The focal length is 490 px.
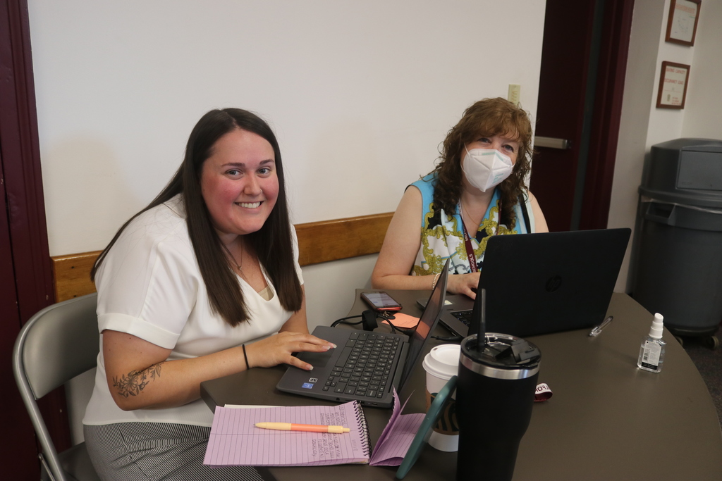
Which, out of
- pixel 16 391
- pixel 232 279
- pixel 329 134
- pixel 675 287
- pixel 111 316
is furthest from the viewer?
pixel 675 287

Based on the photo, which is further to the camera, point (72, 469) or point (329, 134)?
point (329, 134)

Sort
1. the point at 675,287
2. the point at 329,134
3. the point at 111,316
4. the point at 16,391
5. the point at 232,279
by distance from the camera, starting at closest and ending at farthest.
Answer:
the point at 111,316 → the point at 232,279 → the point at 16,391 → the point at 329,134 → the point at 675,287

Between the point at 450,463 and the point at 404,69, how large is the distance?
6.05 ft

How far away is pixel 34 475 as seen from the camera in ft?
5.32

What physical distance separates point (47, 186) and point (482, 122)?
1422 mm

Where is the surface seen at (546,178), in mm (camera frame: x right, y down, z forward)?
(1403, -468, 3734)

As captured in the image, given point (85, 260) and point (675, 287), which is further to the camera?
point (675, 287)

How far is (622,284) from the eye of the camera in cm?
358

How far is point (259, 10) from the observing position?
1787 mm

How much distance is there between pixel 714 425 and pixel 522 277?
0.43 metres

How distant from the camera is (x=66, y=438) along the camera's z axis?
165cm

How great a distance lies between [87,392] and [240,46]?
1.32 m

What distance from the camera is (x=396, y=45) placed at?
218 centimetres

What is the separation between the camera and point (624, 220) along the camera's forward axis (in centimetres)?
341

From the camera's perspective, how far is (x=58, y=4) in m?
1.42

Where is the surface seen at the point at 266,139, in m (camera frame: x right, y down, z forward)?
(-0.24, -0.26, 1.26)

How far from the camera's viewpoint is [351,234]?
7.28 feet

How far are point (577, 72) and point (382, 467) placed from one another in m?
3.32

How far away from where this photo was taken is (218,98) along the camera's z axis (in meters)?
1.76

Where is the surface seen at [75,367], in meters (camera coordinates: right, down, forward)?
(-0.76, 0.34, 1.31)

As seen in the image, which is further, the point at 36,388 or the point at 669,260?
the point at 669,260

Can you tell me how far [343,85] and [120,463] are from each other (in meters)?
1.57
